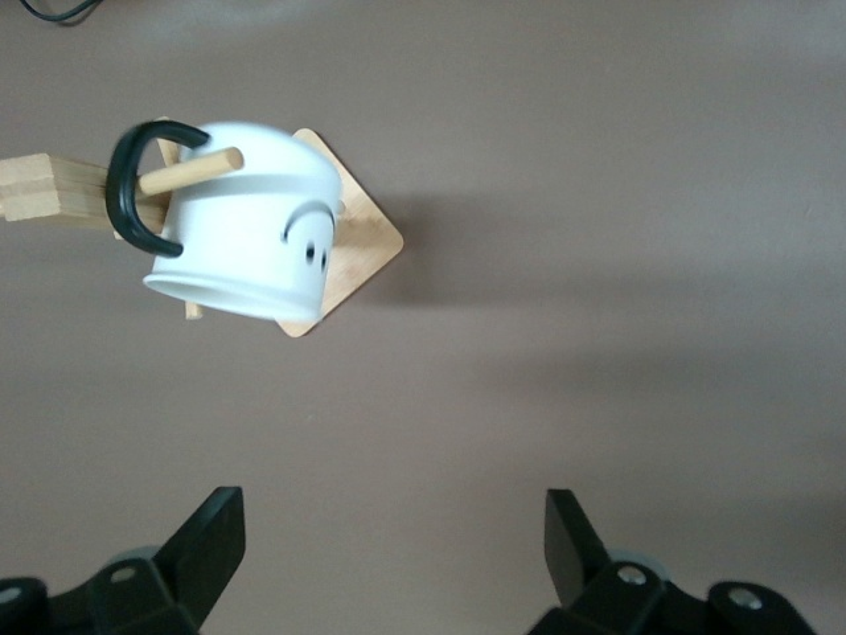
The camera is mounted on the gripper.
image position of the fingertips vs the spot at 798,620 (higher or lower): higher
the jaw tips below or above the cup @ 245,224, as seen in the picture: below
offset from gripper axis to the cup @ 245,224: left by 3.0 in; up by 4.0 in
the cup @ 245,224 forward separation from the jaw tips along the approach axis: 3.4 in
